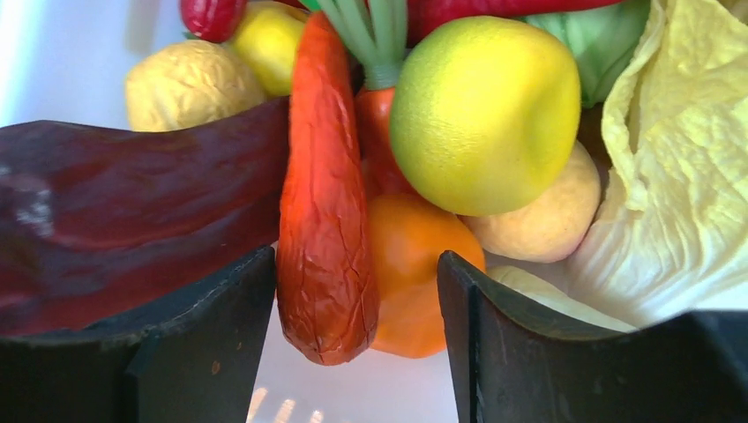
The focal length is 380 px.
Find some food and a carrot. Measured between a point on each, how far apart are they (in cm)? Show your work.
Food: at (190, 85), depth ~ 15.0 cm
Carrot: at (372, 33), depth ~ 15.5 cm
Difference in the image plane ~ 7.6 cm
Depth difference = 15.5 - 15.0 = 0.5 cm
Straight-line distance = sqrt(difference in the image plane**2 + depth difference**2) = sqrt(7.6**2 + 0.5**2) = 7.6 cm
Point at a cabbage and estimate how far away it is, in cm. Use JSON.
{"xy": [598, 31], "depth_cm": 14.1}
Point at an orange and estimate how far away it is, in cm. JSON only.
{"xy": [416, 231], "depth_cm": 15.6}
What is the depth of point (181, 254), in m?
0.128
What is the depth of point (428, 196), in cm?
14.4
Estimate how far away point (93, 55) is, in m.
0.148
